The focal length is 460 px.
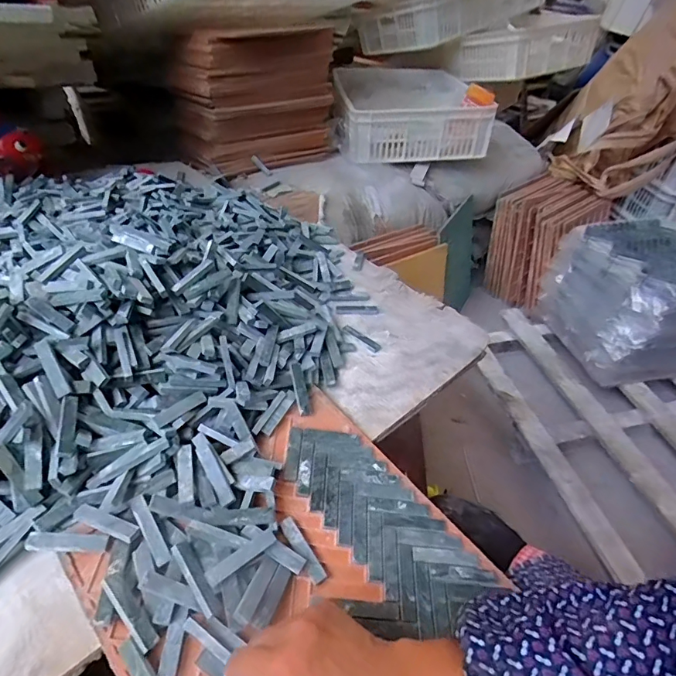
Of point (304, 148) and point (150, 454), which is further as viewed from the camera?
point (304, 148)

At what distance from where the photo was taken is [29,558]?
0.390m

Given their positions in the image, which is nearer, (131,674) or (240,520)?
(131,674)

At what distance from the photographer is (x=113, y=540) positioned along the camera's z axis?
15.47 inches

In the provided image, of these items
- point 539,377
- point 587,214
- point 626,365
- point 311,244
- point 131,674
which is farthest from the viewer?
point 587,214

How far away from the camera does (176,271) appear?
55.5cm

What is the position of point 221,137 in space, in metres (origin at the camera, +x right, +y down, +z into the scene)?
(-0.258, -0.444, 1.008)

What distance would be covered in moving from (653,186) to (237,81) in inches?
56.88

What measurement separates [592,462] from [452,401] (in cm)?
33.7

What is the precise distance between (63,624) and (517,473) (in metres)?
0.896

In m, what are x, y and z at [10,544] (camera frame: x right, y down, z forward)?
(-0.279, 0.175, 0.387)

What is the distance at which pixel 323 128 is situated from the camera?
3.790 feet

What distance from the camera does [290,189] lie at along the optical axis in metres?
1.061

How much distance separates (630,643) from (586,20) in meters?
2.056

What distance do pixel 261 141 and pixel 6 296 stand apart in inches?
28.91

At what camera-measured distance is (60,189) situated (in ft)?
2.508

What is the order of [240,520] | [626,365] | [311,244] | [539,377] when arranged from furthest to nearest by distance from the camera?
1. [539,377]
2. [626,365]
3. [311,244]
4. [240,520]

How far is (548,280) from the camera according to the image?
1.310 metres

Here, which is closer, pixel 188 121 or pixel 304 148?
pixel 188 121

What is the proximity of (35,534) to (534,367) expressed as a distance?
47.45 inches

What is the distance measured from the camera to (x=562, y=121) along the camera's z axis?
229.9cm

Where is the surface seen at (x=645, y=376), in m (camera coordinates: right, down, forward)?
(0.805, 0.100, 1.191)

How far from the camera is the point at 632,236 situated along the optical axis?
1.187 meters
